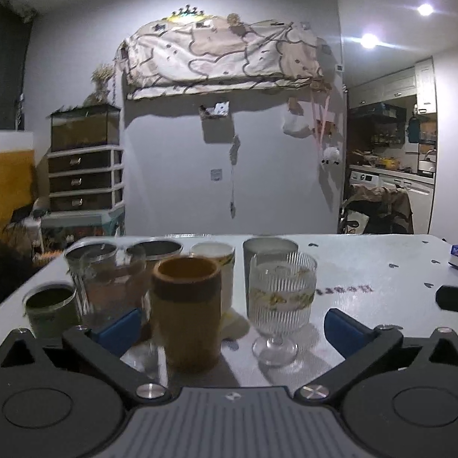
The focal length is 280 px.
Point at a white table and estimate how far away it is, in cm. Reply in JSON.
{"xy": [363, 272], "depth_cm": 56.0}
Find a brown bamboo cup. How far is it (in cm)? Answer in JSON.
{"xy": [188, 309], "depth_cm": 26.6}
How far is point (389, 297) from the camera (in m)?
0.448
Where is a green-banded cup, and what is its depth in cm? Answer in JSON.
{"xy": [51, 309], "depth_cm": 26.1}
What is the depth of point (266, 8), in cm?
105.3
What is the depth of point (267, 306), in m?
0.280
